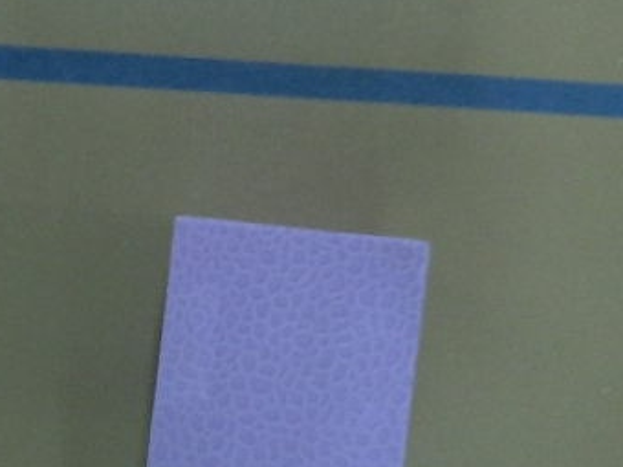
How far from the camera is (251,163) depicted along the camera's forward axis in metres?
0.26

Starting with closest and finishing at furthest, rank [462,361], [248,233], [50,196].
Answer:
[248,233]
[50,196]
[462,361]

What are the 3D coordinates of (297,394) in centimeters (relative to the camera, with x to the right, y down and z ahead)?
(-0.3, 3.8, 20.0)

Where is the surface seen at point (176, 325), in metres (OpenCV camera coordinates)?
(-0.031, 0.021, 0.195)

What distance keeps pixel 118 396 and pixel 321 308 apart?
8.7cm

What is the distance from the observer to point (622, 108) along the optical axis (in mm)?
271

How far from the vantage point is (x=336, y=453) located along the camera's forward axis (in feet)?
0.66

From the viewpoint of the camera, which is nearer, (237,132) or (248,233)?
(248,233)

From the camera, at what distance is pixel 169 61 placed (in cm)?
25.1

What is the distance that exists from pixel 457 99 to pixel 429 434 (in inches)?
4.07

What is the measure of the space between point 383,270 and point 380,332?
0.01 metres

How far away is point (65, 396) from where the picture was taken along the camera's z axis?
0.25m

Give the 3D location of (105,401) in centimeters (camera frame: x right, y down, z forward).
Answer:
(-6.3, 5.2, 25.2)

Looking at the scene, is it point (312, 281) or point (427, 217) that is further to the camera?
point (427, 217)

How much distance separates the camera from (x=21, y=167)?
0.807ft

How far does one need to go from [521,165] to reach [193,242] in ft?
0.39

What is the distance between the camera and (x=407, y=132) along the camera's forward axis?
0.861 feet

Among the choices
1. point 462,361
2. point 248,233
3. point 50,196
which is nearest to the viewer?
point 248,233

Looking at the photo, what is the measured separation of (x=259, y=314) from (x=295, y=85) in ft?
0.29

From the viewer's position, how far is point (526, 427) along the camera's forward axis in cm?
27.2

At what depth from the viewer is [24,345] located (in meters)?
0.25

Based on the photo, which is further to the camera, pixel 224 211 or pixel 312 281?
pixel 224 211

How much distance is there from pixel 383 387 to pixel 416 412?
6.9 centimetres
